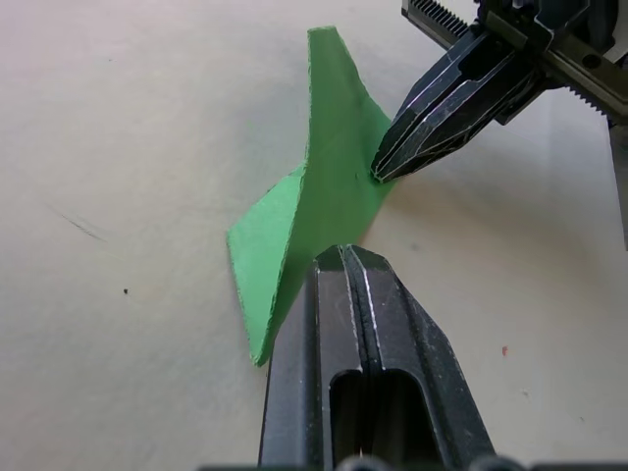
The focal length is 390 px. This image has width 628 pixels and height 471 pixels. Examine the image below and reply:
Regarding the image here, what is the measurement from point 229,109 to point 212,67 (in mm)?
30

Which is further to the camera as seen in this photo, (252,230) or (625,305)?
(625,305)

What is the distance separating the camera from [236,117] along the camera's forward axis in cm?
17.0

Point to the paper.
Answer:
(328, 186)

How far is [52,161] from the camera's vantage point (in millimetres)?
131

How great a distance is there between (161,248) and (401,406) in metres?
0.093

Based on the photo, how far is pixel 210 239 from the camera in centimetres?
13.2

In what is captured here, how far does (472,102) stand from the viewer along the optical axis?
0.463 ft

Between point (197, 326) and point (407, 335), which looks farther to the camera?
point (197, 326)

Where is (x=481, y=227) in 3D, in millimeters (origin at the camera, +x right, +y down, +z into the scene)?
(77, -4, 177)

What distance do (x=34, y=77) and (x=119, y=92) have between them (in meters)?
0.030

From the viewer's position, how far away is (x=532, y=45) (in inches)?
5.35

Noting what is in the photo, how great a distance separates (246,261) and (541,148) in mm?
193

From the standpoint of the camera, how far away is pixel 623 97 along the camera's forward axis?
128 mm

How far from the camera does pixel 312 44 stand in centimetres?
12.1

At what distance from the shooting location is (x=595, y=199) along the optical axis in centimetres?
21.4

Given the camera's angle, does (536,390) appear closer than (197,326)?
No

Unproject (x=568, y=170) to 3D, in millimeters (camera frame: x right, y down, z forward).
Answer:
(148, -38, 222)
